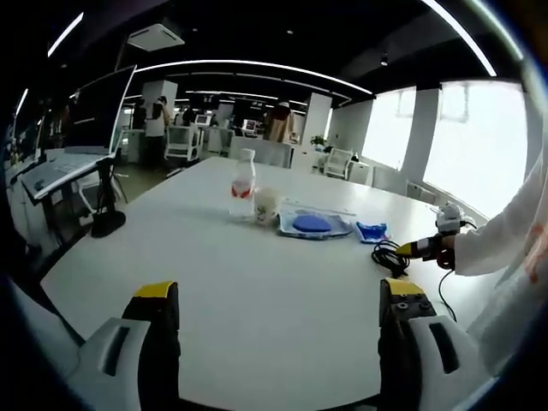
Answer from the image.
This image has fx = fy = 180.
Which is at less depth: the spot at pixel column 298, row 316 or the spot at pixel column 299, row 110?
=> The spot at pixel column 298, row 316.
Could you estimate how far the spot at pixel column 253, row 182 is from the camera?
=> 422 mm.
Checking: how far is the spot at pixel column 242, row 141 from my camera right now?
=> 1218 mm.
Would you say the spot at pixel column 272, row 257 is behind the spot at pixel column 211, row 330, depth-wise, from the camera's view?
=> Yes.
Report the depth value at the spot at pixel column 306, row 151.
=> 3315 mm.
